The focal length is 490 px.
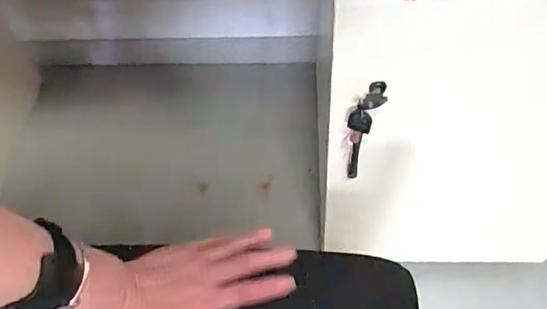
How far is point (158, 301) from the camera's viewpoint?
427 mm

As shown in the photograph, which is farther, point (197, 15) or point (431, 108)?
point (197, 15)

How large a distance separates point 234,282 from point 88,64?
0.948 meters

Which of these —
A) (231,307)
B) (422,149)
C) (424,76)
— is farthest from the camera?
(422,149)

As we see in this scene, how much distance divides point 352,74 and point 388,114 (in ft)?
0.227

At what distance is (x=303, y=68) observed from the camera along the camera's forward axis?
1.221m

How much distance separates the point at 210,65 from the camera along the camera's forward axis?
4.013ft

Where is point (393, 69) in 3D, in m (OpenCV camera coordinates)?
(0.116, -0.083, 0.476)

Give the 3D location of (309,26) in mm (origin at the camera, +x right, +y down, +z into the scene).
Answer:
(82, -291, 1114)

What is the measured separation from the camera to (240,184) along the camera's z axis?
4.304 feet

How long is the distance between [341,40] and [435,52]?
91 millimetres

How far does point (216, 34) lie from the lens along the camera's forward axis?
3.807ft

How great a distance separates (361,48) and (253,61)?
78.0 centimetres

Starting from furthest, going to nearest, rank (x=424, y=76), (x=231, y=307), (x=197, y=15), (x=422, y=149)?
(x=197, y=15)
(x=422, y=149)
(x=424, y=76)
(x=231, y=307)

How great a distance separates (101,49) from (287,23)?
0.456 meters

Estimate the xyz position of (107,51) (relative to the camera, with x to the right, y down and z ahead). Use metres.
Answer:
(-0.404, -0.249, 1.191)

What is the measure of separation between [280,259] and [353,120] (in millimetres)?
160

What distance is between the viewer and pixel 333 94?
51.1 cm

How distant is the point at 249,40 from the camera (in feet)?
3.843

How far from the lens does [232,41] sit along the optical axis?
3.855 feet

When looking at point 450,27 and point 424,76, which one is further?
point 424,76

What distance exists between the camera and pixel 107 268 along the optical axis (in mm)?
420

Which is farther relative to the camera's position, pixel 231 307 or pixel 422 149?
pixel 422 149
